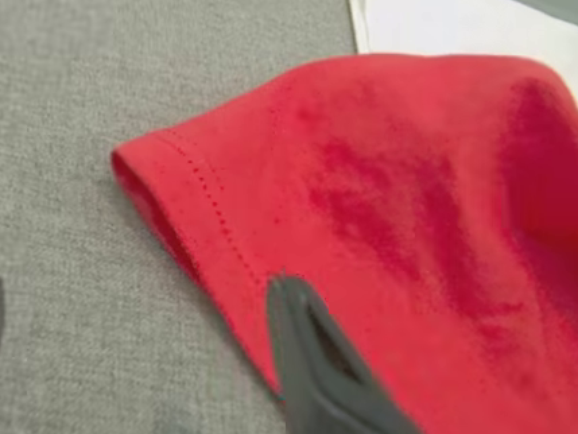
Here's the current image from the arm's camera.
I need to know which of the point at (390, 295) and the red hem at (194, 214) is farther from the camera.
The point at (390, 295).
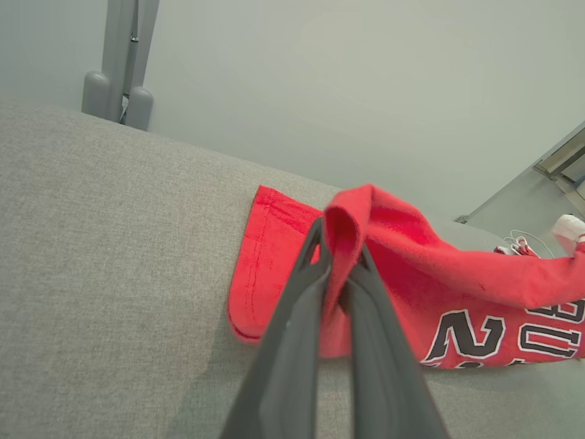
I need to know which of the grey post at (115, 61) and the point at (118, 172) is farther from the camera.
The grey post at (115, 61).
